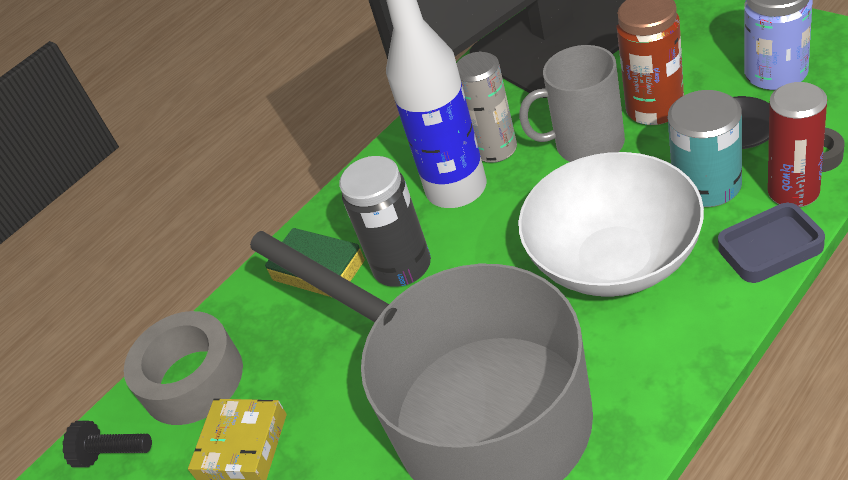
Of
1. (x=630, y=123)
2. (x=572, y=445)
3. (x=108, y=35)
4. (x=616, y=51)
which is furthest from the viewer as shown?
(x=108, y=35)

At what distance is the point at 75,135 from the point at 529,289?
2199 millimetres

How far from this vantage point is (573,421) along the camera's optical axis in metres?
0.863

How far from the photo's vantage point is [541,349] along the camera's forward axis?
0.998 meters

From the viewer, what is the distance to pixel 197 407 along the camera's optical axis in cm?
102.9

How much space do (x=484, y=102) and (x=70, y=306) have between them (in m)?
1.727

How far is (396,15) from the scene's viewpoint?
100.4 centimetres

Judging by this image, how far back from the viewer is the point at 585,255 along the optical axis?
3.504ft

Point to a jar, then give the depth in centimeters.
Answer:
(385, 220), 102.4 centimeters

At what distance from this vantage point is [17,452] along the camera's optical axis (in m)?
2.236

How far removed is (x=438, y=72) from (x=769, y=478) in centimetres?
113.6

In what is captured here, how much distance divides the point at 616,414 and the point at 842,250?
1355 mm

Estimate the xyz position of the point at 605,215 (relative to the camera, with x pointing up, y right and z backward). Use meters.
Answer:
(0.027, 0.201, -1.096)

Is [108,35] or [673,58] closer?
[673,58]

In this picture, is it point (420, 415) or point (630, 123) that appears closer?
point (420, 415)

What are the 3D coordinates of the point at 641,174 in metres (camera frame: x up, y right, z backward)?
(0.071, 0.237, -1.078)

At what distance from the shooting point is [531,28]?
1342mm

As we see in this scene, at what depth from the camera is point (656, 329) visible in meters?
0.986
